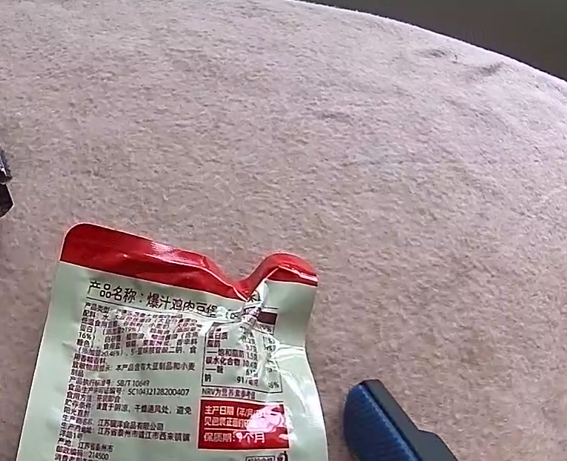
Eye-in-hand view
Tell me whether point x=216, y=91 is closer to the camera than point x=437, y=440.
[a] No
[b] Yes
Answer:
a
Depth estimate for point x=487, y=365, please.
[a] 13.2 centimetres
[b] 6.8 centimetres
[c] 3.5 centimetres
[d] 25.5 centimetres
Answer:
a
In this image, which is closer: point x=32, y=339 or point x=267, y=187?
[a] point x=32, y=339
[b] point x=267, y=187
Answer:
a
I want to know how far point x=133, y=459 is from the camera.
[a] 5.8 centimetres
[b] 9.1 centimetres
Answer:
b
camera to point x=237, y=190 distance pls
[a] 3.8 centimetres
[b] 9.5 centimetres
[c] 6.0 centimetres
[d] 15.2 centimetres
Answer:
d
